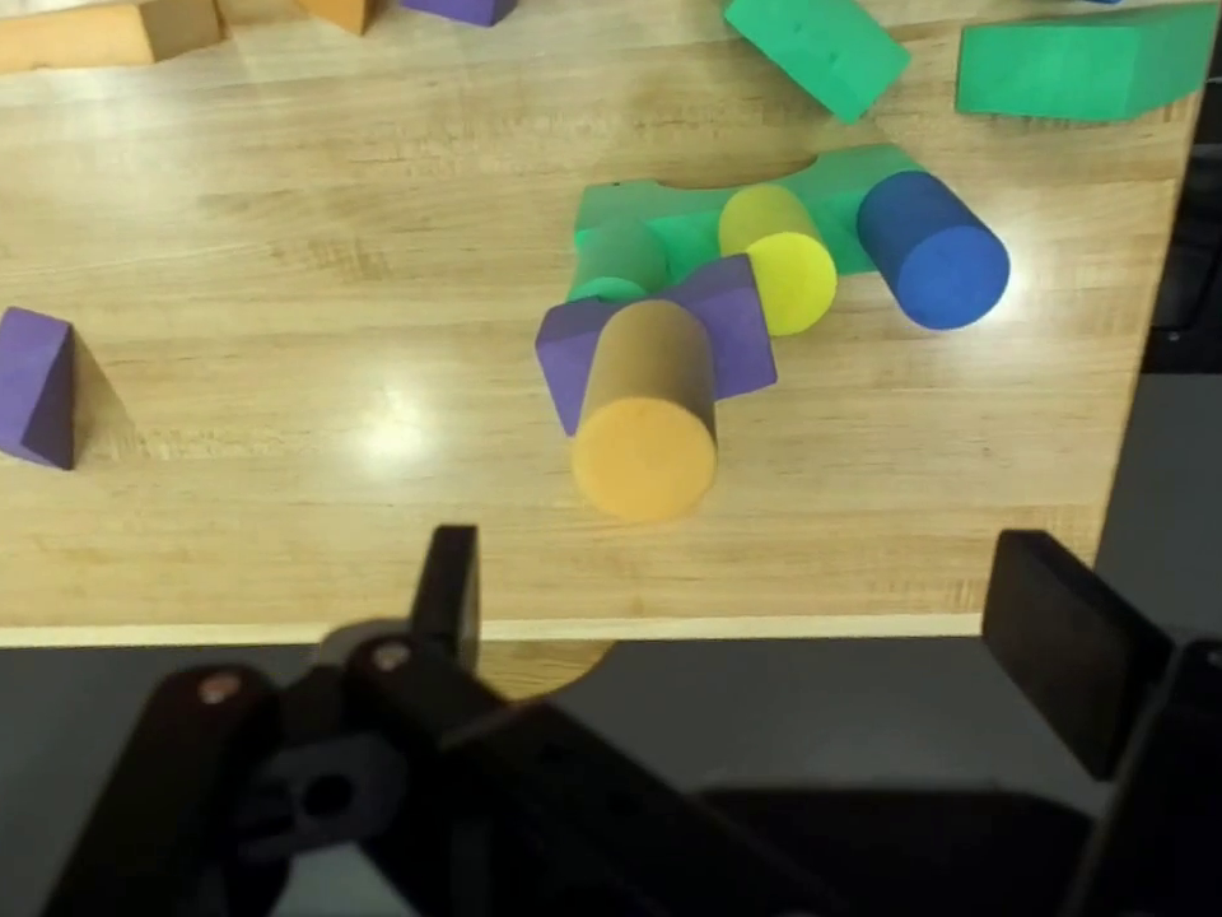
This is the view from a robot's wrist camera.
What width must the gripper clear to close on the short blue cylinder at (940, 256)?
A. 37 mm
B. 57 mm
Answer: A
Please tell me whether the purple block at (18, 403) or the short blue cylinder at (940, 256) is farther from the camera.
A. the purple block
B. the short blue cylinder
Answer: A
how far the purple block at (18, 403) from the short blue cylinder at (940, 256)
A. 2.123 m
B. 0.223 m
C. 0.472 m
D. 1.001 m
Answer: C
